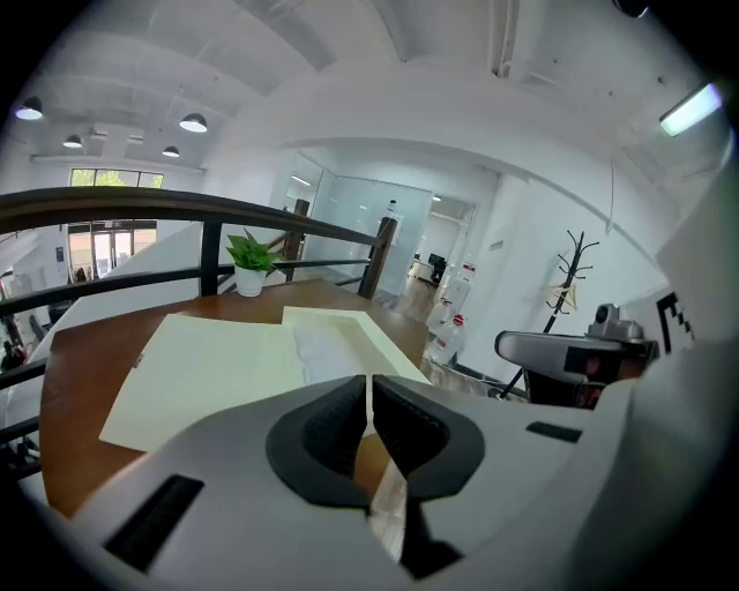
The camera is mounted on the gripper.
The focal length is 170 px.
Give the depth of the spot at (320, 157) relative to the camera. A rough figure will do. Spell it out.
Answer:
Eleven feet.
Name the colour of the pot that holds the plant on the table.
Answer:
The plant's pot is white.
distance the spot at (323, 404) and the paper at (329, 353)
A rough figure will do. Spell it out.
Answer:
One foot.
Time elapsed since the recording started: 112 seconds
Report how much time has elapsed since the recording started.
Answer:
112 seconds have elapsed since the recording started.
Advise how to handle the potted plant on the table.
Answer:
Grip it gently by the pot and keep it upright so the leaves aren't crushed and nothing spills.
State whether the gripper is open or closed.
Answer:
The gripper is closed or very nearly so, with its fingertips almost touching.
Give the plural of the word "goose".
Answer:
Geese
